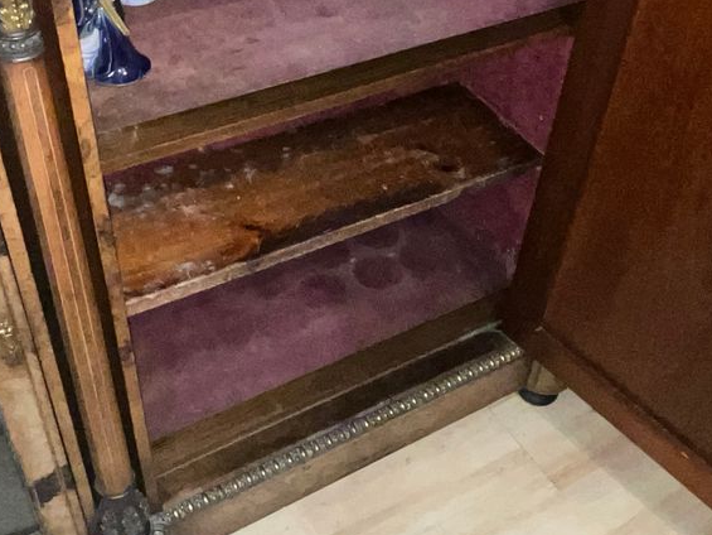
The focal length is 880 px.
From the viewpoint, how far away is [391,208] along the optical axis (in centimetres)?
118

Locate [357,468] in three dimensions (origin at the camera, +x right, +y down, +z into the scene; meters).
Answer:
(0.00, 0.32, 1.41)

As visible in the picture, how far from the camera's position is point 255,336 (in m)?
1.40

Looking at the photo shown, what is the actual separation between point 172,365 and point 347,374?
266mm

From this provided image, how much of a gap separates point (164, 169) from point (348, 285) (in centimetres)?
40

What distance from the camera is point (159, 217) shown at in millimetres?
1139

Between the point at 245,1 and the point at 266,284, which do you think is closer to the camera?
the point at 245,1

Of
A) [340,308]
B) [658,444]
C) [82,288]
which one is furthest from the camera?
[340,308]

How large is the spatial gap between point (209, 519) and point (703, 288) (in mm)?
740

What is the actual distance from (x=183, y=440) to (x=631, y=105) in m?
0.74

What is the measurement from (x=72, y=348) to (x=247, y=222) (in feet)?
1.03

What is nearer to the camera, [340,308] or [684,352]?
[684,352]

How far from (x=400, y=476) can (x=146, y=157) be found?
2.54 ft

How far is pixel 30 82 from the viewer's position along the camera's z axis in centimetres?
69

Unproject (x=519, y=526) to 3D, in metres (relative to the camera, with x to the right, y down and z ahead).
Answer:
(0.26, 0.40, 1.38)

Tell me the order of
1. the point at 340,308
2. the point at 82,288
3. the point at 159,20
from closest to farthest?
the point at 82,288 < the point at 159,20 < the point at 340,308

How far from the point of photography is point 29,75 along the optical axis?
68 cm

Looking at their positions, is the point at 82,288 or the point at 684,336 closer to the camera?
the point at 82,288

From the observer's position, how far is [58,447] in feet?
3.29

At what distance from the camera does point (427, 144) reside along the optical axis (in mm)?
1301

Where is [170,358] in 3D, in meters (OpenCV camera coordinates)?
(-0.28, 0.14, 1.36)

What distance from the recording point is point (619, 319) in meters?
1.21

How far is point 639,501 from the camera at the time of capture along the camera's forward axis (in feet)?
4.66
